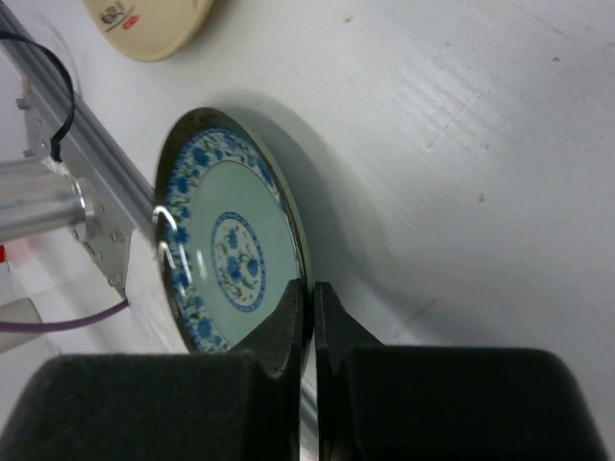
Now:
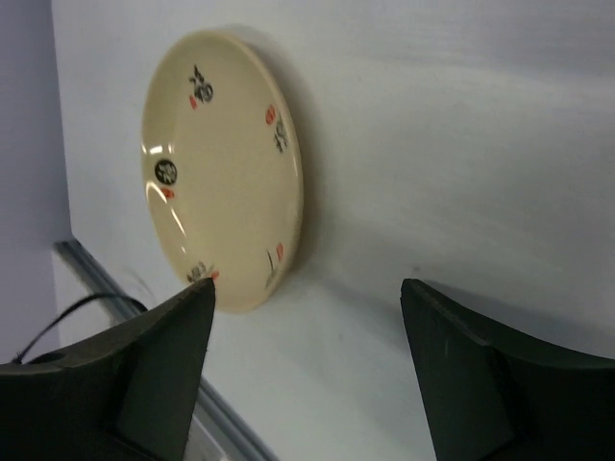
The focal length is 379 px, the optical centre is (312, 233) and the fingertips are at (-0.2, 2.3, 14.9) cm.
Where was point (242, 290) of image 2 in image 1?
[157, 36]
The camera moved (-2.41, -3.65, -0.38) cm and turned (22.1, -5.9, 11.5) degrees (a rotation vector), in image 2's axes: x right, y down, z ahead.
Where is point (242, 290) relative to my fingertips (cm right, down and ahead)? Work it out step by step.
In image 1: (157, 36)
Lens distortion: small
Without the rotation = (157, 36) rotated by (-22.1, 5.9, -11.5) degrees = (196, 226)
Shift in y = 226 − 290 = -64 px
Pixels from centre = 226 − 233 = -7 px
Depth = (focal length × move down − pixels from centre × move ahead) / shift = (379 × (-3.65) − (-7) × (-0.38)) / (-64) = (-1383.35 − 2.66) / (-64) = -1386.01 / (-64) = 21.7 cm
Right of the camera = (x − centre x) × depth / focal length = (242 − 312) × 21.7 / 379 = -4.0 cm
Down from the camera = (y − centre y) × depth / focal length = (290 − 233) × 21.7 / 379 = 3.3 cm
Offset = (right, down, depth) − fingertips = (-4.0, 3.3, 21.7) − (-0.2, 2.3, 14.9) = (-3.8, 1.0, 6.8) cm
Between the fingers? no
